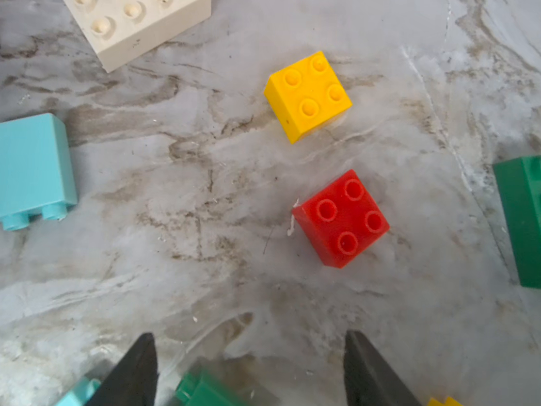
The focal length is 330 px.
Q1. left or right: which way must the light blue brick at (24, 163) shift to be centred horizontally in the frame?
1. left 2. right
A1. 2.

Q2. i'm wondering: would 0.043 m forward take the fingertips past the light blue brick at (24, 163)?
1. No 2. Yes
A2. 1.

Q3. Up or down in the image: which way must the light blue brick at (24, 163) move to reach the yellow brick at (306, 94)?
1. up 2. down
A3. 1.

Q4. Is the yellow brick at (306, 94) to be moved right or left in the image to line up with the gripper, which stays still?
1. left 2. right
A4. 1.

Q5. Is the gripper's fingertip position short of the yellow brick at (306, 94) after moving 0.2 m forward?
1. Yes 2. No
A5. 2.

